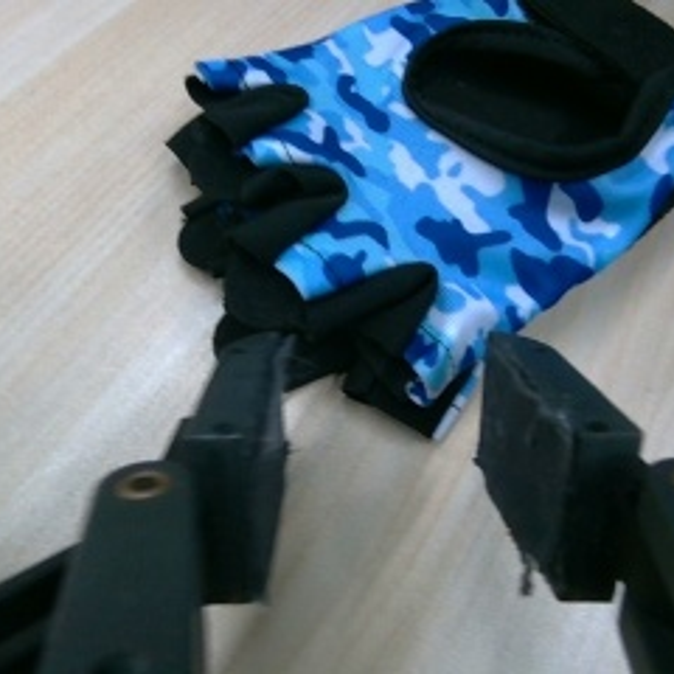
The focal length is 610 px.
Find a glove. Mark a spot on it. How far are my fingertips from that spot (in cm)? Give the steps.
Where the fingertips would meet: at (389, 377), depth ≈ 11.4 cm
Glove: at (433, 158), depth ≈ 13.3 cm
Forward = object depth − fingertip depth = 13.3 − 11.4 = 1.9 cm
Right of the fingertips ≈ 1.1 cm
Down from the fingertips ≈ -4.6 cm
Total distance = √(forward² + right² + down²) = √(1.9² + 1.1² + (-4.6)²) = 5.1 cm
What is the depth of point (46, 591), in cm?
6.6
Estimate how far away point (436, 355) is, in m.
0.115
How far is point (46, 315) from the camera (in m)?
0.127
